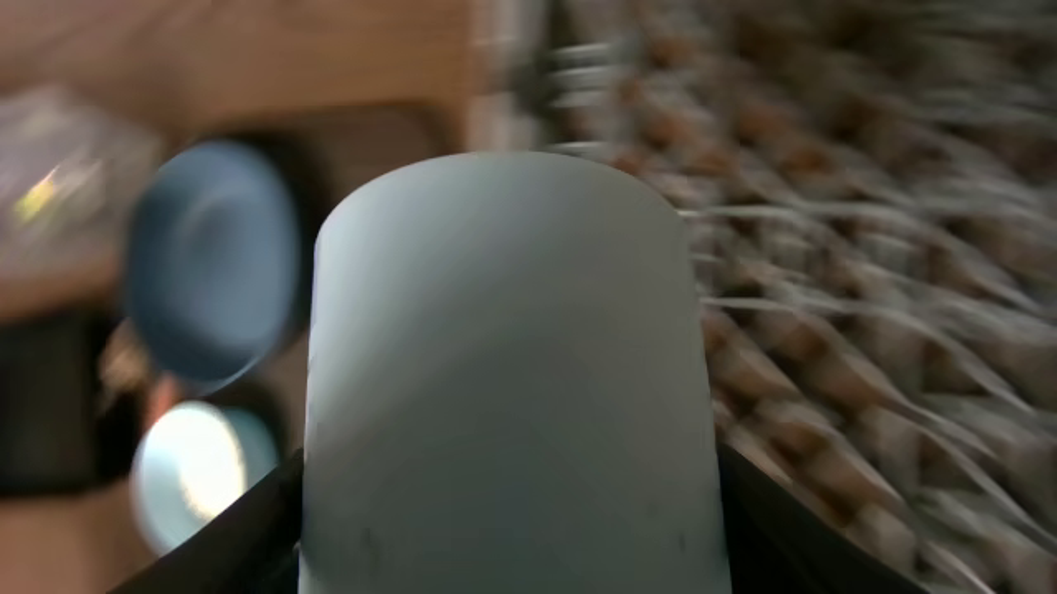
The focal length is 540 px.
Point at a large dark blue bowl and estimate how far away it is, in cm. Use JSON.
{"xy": [215, 264], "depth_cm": 48.9}
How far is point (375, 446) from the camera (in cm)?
7.2
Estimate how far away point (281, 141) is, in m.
0.469
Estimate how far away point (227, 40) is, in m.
0.501
